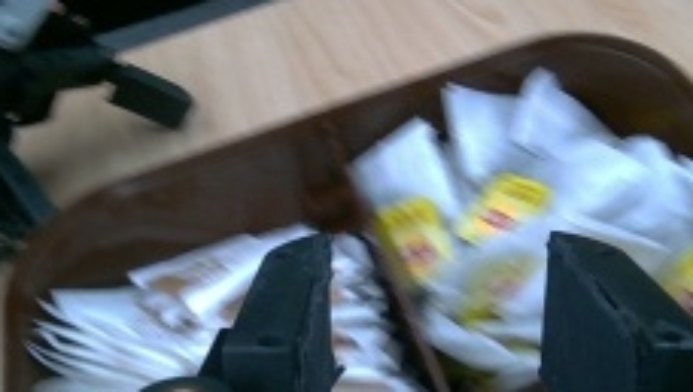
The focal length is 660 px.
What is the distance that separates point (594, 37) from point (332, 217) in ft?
0.422

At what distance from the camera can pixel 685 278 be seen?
0.710 feet

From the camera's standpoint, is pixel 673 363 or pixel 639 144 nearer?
pixel 673 363

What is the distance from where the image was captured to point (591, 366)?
81 mm

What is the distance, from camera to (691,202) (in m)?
0.219

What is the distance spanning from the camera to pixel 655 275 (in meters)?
0.214

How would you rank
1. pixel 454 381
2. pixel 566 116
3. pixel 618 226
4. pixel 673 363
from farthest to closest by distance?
pixel 566 116 → pixel 618 226 → pixel 454 381 → pixel 673 363

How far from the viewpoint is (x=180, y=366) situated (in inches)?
8.57

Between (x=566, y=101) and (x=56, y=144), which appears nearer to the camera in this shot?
(x=566, y=101)

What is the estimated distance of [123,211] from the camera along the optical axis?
25.6 centimetres

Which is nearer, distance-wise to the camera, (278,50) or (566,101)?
(566,101)

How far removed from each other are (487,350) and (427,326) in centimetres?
2.2

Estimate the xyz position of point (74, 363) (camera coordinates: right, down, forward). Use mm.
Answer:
(-91, 56, 224)

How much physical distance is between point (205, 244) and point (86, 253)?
0.153 ft

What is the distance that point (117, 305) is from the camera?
0.831ft

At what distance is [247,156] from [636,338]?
0.667 ft

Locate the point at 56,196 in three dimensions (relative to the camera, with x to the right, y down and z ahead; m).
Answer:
(-0.148, 0.000, 0.346)

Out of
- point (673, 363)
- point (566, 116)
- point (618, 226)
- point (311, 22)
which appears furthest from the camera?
point (311, 22)

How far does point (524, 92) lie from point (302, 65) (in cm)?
15.0

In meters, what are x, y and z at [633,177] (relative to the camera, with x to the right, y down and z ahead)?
(0.098, -0.006, 0.221)

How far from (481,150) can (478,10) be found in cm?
16.1

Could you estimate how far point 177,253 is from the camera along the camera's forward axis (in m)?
0.279

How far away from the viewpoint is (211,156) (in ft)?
0.833
